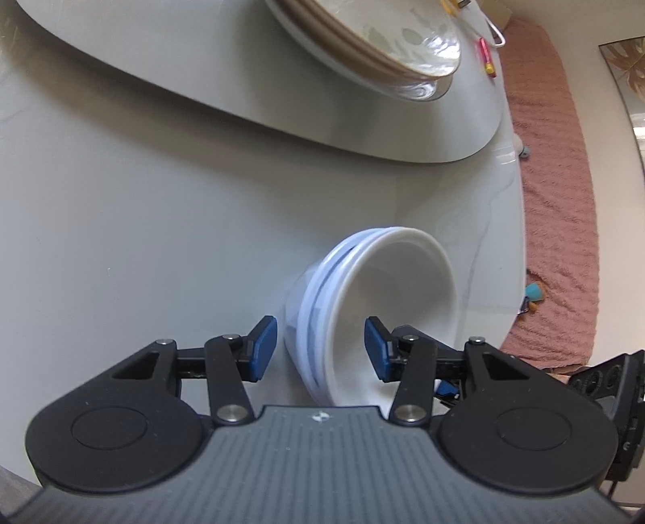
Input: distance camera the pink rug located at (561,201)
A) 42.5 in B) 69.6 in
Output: A
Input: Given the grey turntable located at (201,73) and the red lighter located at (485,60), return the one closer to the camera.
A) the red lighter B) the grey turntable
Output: B
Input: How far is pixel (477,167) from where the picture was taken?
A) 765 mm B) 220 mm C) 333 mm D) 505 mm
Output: C
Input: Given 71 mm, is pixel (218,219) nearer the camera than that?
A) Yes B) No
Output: B
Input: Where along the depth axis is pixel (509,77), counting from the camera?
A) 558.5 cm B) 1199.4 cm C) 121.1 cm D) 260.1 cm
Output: C
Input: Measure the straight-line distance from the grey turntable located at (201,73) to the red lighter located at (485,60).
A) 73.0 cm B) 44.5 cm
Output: B
